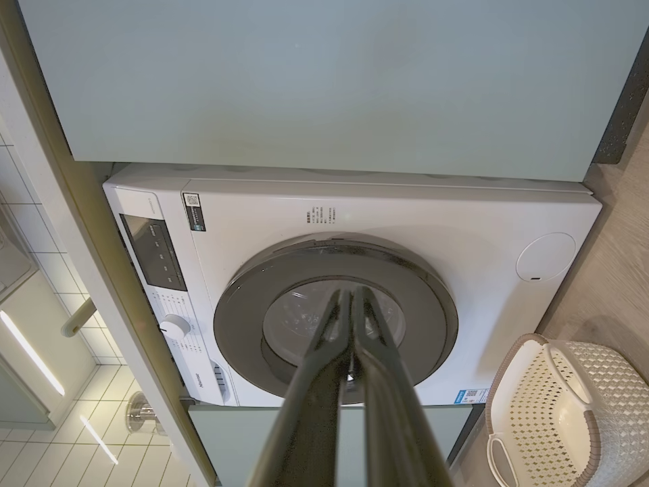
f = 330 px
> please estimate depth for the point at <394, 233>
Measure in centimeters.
55.8 cm
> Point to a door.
<243, 325>
